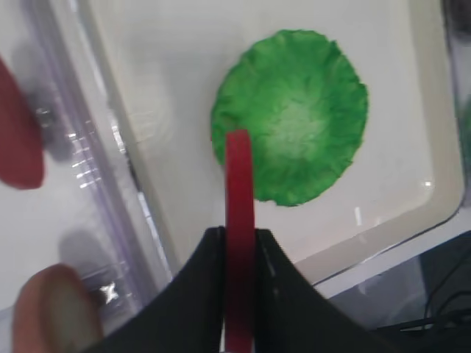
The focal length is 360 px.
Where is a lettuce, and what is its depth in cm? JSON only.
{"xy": [294, 118], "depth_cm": 26.0}
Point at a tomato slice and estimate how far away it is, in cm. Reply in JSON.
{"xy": [239, 191], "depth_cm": 10.4}
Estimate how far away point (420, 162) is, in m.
0.32
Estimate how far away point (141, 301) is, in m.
0.27
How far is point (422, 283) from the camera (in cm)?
33.1
